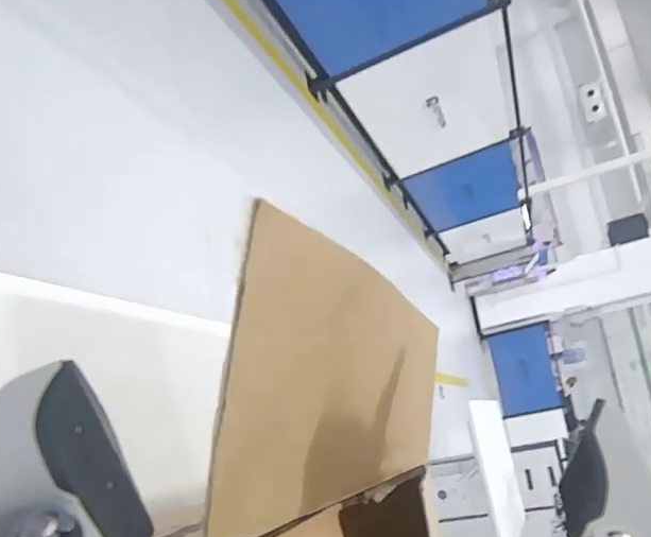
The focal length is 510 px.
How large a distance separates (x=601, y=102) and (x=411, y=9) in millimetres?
3641

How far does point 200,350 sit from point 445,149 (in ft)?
12.38

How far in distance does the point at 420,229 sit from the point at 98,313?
485.6 cm

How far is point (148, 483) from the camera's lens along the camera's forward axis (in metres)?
0.33

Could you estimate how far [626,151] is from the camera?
5.46 m

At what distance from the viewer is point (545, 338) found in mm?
5989

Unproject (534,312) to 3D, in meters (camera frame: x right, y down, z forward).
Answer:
(2.391, 0.489, 5.762)

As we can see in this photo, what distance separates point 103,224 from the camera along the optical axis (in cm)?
129.7

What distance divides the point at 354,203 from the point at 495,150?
1.31 metres

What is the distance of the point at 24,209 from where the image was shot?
1097 mm

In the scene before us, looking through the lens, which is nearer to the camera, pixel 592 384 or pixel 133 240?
pixel 133 240

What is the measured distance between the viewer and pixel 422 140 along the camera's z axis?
12.574 feet

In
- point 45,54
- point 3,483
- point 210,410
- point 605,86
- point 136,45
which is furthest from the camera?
point 605,86

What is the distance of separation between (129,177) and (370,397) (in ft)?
4.42

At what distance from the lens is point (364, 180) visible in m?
3.81

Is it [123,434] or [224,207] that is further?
[224,207]

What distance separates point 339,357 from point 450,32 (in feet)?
10.11

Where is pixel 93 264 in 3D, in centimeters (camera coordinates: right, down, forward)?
(-54.4, -1.0, 122.3)

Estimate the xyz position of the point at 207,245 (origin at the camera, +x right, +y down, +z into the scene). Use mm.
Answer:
(-383, -73, 1718)

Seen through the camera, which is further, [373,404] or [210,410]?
[210,410]

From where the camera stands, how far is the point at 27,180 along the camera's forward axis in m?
1.12

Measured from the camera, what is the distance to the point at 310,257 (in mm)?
194

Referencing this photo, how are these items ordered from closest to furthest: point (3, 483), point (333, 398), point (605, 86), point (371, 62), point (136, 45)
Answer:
point (3, 483) → point (333, 398) → point (136, 45) → point (371, 62) → point (605, 86)
